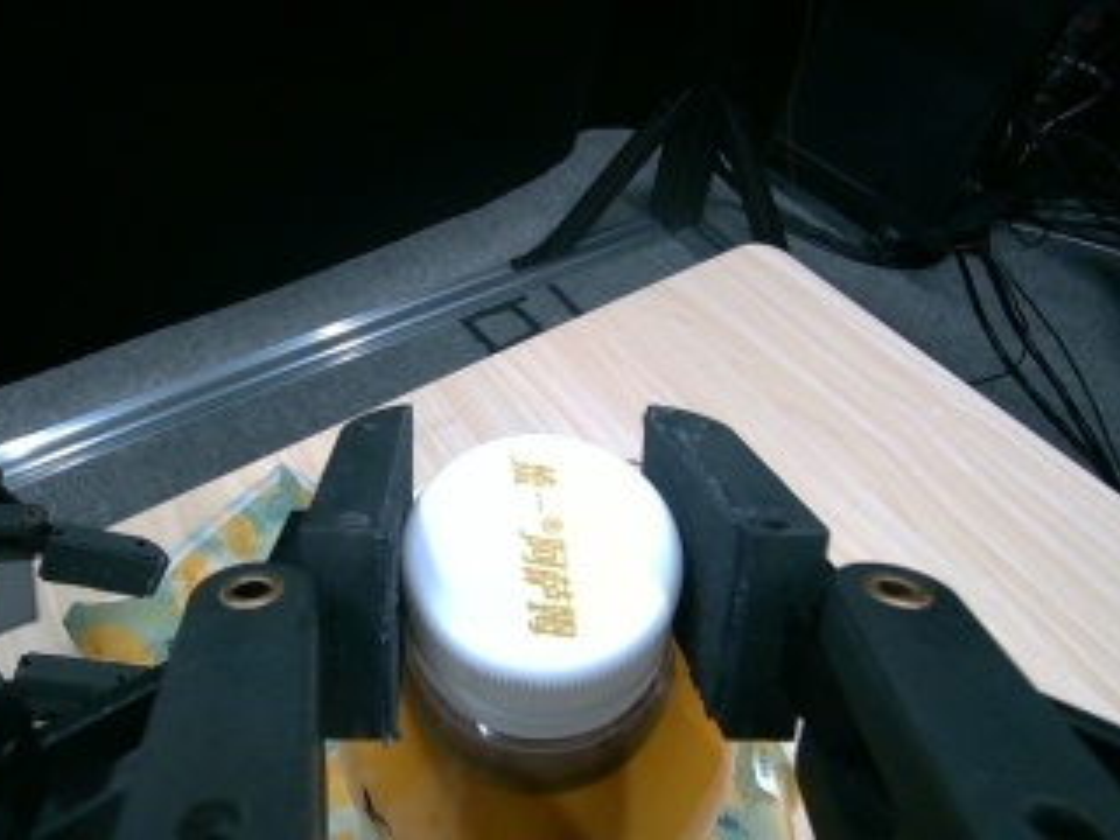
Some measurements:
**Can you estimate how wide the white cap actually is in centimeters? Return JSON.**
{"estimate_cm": 2.9}

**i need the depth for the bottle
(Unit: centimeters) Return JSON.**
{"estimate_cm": 8.0}

